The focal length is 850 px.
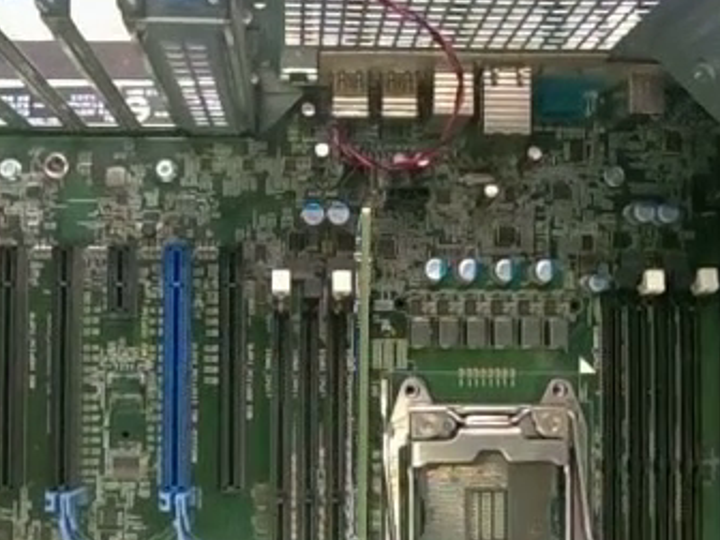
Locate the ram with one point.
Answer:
(363, 416)

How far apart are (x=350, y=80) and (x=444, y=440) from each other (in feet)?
0.444

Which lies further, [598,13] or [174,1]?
[598,13]

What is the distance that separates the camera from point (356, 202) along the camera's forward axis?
12.70 inches

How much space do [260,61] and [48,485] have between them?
171mm

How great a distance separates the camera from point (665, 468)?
319 millimetres

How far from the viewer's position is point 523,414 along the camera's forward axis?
317 mm

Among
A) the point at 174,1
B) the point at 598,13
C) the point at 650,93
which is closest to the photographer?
the point at 174,1

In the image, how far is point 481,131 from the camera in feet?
0.997

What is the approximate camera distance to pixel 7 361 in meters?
0.301

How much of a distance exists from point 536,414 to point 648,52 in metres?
0.132

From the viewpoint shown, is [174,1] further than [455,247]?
No

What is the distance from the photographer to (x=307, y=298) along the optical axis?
30.7cm

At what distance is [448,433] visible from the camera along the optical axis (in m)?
0.313

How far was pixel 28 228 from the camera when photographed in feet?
1.024

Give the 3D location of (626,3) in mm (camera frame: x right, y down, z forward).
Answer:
(78, -78, 258)

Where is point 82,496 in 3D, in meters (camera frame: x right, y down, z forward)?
(-0.102, 0.083, 0.301)

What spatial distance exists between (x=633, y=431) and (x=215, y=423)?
0.157 metres

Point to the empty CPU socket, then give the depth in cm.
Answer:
(489, 511), 31.1 cm
